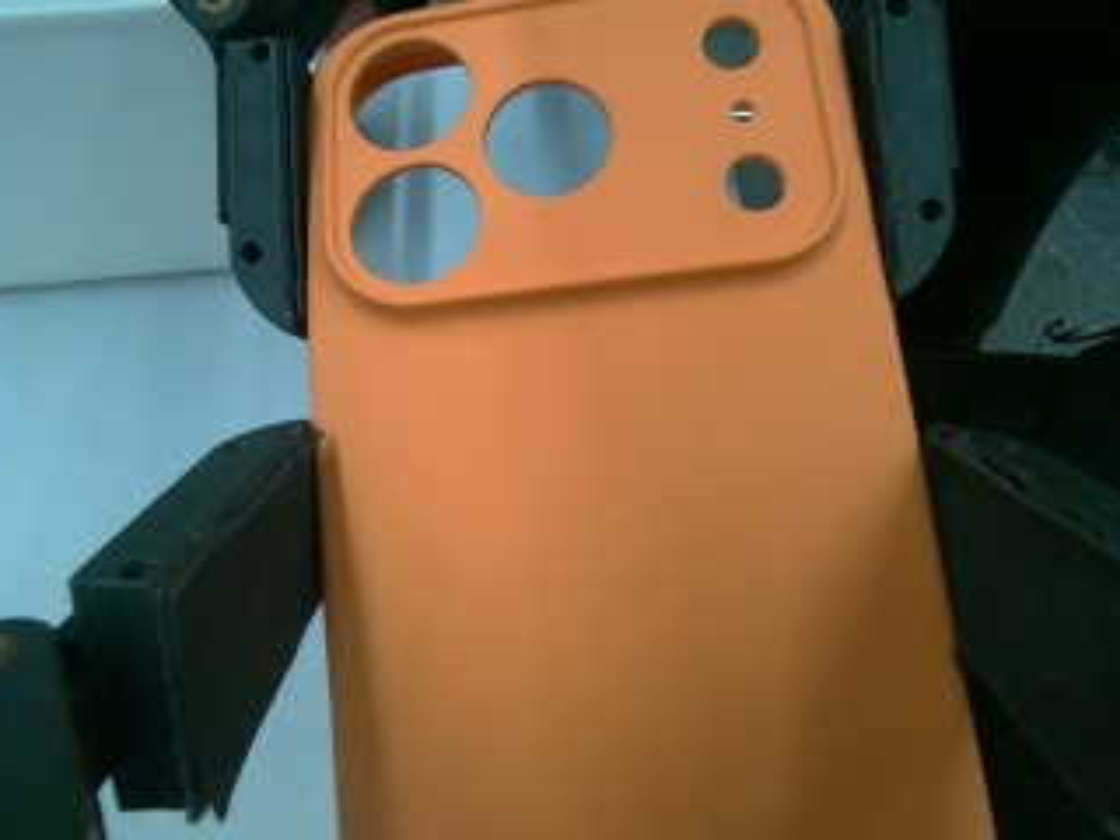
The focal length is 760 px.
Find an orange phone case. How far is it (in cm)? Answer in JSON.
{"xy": [635, 600], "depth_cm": 8.1}
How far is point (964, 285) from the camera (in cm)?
44.0
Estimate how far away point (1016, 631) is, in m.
0.07
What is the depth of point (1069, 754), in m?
0.07
